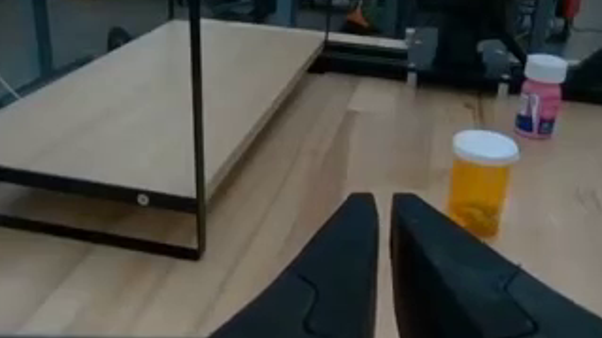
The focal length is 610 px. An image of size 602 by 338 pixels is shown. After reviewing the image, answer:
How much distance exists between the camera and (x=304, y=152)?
54.8 centimetres

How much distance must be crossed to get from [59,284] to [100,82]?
227mm

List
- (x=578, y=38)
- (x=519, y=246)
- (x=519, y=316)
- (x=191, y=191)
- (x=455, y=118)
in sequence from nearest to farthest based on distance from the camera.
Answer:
1. (x=519, y=316)
2. (x=191, y=191)
3. (x=519, y=246)
4. (x=455, y=118)
5. (x=578, y=38)

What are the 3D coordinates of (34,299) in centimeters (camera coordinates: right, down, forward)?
(-15.1, 7.3, 36.3)

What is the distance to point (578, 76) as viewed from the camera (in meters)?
0.689

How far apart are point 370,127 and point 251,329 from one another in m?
0.549

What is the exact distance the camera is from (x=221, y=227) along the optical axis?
0.435m

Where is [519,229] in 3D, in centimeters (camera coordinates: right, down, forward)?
(16.2, 4.4, 44.7)

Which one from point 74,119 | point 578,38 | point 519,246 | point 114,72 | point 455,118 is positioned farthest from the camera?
point 578,38

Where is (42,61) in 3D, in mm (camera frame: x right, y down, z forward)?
(-1284, -541, 3089)

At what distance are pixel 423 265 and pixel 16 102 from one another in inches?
19.05

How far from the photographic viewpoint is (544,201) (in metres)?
0.485

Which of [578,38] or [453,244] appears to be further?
[578,38]

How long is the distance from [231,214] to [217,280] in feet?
0.248

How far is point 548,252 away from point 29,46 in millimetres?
3241

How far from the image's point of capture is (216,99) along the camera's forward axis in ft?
1.738

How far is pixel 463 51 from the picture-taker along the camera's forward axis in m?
0.703

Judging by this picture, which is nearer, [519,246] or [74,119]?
[519,246]

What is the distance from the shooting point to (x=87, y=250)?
1.335 feet

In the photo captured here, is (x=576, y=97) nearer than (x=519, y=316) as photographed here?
No

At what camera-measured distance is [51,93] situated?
0.517 metres

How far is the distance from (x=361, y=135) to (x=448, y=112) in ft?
0.406

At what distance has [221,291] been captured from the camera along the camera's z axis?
375 mm
